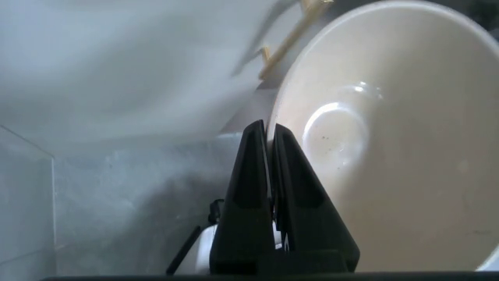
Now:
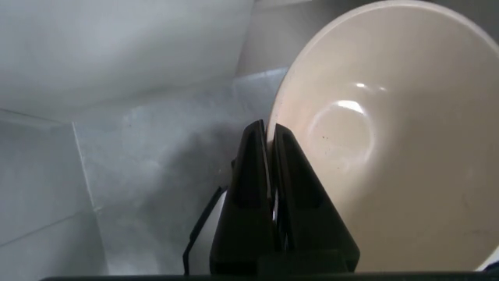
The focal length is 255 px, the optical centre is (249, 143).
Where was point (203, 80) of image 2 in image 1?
[191, 134]
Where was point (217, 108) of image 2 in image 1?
[192, 158]
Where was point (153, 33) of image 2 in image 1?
[184, 99]
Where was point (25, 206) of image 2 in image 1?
[10, 233]
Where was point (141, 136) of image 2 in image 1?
[120, 176]
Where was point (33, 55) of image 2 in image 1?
[94, 103]
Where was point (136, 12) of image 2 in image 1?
[182, 87]
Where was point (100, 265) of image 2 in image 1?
out of view
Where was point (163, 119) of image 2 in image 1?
[143, 163]
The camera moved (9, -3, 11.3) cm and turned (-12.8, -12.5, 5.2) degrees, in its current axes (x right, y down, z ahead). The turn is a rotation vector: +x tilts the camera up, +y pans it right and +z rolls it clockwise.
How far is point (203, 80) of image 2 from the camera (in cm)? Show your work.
Same point in image 1: (191, 134)
Lens distortion: small
With the camera's turn undone = (191, 134) rotated by (12.8, 12.5, -5.2) degrees = (244, 79)
Parallax in x = 244 - 203 = 41 px
Pixels from centre = 244 - 249 = -5 px
Depth = (focal length · move right - pixels from centre · move ahead) / parallax = (255 · 9 - (-5) · 11.3) / 41 = (2295 - (-56.5)) / 41 = 2351.5 / 41 = 57.4 cm
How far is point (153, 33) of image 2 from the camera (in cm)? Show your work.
Same point in image 1: (184, 99)
Lens distortion: small
With the camera's turn undone = (184, 99) rotated by (12.8, 12.5, -5.2) degrees = (232, 43)
Parallax in x = 232 - 153 = 79 px
Pixels from centre = 232 - 249 = -17 px
Depth = (focal length · move right - pixels from centre · move ahead) / parallax = (255 · 9 - (-17) · 11.3) / 79 = (2295 - (-192.1)) / 79 = 2487.1 / 79 = 31.5 cm
